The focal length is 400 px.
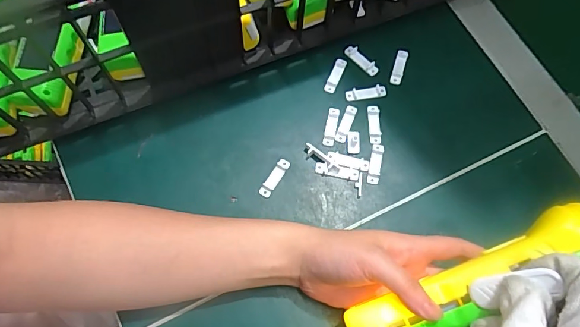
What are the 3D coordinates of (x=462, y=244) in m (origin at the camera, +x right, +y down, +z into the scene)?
(0.118, 0.056, 0.275)

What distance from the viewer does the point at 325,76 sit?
15.04 inches

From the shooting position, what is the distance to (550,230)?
0.250 meters

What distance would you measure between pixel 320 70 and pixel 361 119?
0.061m

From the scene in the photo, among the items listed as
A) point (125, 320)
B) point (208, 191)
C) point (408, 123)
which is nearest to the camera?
point (125, 320)

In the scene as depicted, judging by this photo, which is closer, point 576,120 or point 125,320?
point 125,320

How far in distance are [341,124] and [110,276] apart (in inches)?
8.79

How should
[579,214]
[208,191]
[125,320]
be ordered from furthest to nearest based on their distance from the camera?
[208,191]
[125,320]
[579,214]

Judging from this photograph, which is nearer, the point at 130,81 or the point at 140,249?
the point at 140,249

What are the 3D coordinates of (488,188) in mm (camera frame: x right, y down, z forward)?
(172, 23, 353)

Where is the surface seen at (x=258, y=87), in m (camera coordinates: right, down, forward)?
(-0.029, -0.069, 0.377)

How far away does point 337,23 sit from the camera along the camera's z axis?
39.8 cm

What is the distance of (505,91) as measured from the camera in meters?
0.395

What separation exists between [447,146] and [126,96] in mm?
287

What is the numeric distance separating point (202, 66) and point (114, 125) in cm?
9.2

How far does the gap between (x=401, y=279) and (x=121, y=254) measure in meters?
0.180

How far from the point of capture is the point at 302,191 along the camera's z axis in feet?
1.127

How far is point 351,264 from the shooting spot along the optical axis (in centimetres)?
25.2

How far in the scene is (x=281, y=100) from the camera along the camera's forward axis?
0.373 metres

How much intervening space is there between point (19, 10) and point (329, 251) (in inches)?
9.28

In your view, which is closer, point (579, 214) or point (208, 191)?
point (579, 214)

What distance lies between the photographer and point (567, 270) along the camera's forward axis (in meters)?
0.205

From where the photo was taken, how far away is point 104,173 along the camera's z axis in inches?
13.35
